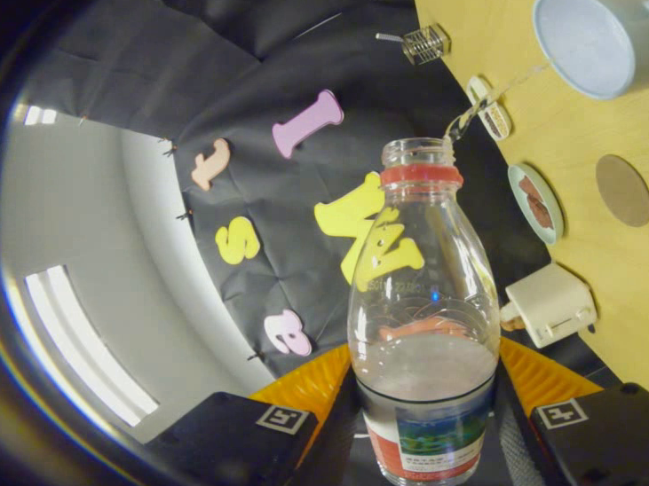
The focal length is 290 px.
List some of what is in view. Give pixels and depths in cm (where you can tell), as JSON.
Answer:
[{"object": "wire basket", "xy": [425, 43]}, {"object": "bottle", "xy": [425, 310], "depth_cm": 8.9}, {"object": "small dish", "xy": [535, 201]}, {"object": "white box", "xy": [549, 305], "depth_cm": 43.0}, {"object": "round brown coaster", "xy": [625, 190], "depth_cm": 16.8}, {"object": "cup", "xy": [617, 37]}]

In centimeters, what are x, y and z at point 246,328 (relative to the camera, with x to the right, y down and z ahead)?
(-41.7, 47.8, 136.9)

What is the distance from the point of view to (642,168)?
12.7cm

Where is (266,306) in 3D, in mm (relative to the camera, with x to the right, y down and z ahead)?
(-269, 315, 1250)

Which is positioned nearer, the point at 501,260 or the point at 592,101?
the point at 592,101

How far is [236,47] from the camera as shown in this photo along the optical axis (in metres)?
0.865

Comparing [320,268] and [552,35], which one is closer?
[552,35]

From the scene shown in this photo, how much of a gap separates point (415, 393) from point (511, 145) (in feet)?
1.942

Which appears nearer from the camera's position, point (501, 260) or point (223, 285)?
point (501, 260)

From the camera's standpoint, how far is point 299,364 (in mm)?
1247

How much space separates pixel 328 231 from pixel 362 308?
0.900 metres

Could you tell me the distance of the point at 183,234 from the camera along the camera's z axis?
1.587m

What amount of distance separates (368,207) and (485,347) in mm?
834

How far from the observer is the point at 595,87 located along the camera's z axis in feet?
0.243

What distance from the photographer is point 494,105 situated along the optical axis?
399 millimetres

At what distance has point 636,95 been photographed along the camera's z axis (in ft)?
0.290

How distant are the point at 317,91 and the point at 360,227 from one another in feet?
1.885

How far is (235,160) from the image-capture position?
116.5cm
